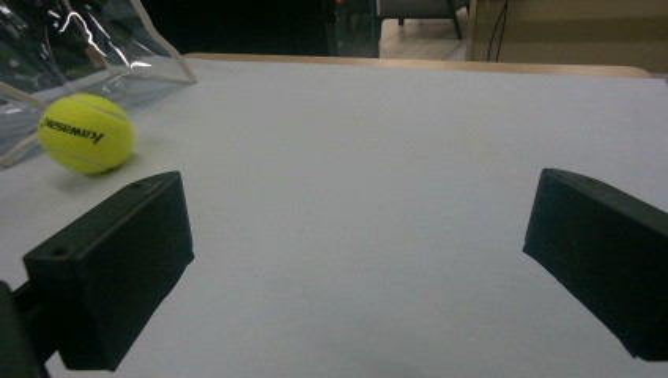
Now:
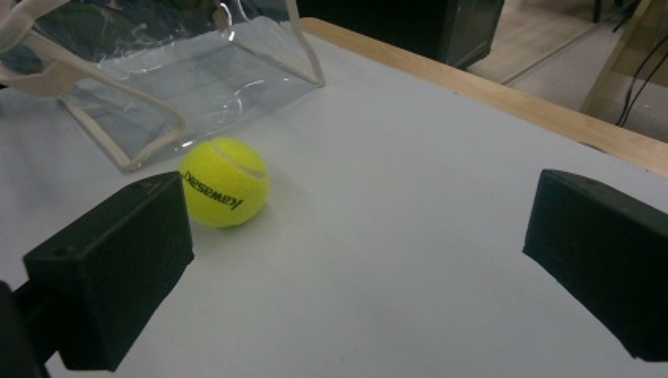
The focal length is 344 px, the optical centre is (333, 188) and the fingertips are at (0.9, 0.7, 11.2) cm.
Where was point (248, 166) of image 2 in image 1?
[103, 107]
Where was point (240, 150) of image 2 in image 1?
[94, 99]
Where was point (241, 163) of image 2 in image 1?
[96, 105]
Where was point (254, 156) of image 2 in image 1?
[109, 103]
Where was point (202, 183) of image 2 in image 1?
[60, 122]
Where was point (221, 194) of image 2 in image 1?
[80, 129]
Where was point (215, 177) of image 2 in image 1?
[71, 115]
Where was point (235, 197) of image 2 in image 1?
[95, 131]
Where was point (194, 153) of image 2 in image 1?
[51, 106]
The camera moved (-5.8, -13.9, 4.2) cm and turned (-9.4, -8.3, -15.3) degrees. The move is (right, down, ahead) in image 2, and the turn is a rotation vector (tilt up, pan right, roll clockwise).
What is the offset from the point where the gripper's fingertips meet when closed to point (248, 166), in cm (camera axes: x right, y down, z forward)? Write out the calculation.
Match in image 1: (103, 107)
Lens distortion: small
With the camera's turn undone = (103, 107) rotated by (9.4, 8.3, 15.3) degrees = (192, 2)
Parallax in y = 2 - 166 = -164 px
Pixels from centre = 2 - 188 = -186 px
Depth = (focal length × move down - pixels from centre × move ahead) / parallax = (344 × (-13.9) - (-186) × 4.2) / (-164) = (-4781.6 - (-781.2)) / (-164) = -4000.4 / (-164) = 24.4 cm
Right of the camera = (x - centre x) × depth / focal length = (248 - 333) × 24.4 / 344 = -6.0 cm
Down from the camera = (y - centre y) × depth / focal length = (166 - 188) × 24.4 / 344 = -1.6 cm
Offset = (right, down, depth) - fingertips = (-6.0, -1.6, 24.4) - (0.9, 0.7, 11.2) = (-6.9, -2.3, 13.2) cm
Is that point where the fingertips would close? no
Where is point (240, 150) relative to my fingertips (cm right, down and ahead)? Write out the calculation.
Match in image 1: (94, 99)
Lens distortion: small
With the camera's turn undone = (94, 99) rotated by (9.4, 8.3, 15.3) degrees = (185, -8)
Parallax in y = -8 - 150 = -158 px
Pixels from centre = -8 - 188 = -196 px
Depth = (focal length × move down - pixels from centre × move ahead) / parallax = (344 × (-13.9) - (-196) × 4.2) / (-158) = (-4781.6 - (-823.2)) / (-158) = -3958.4 / (-158) = 25.1 cm
Right of the camera = (x - centre x) × depth / focal length = (240 - 333) × 25.1 / 344 = -6.8 cm
Down from the camera = (y - centre y) × depth / focal length = (150 - 188) × 25.1 / 344 = -2.8 cm
Offset = (right, down, depth) - fingertips = (-6.8, -2.8, 25.1) - (0.9, 0.7, 11.2) = (-7.7, -3.5, 13.9) cm
Is that point where the fingertips would close? no
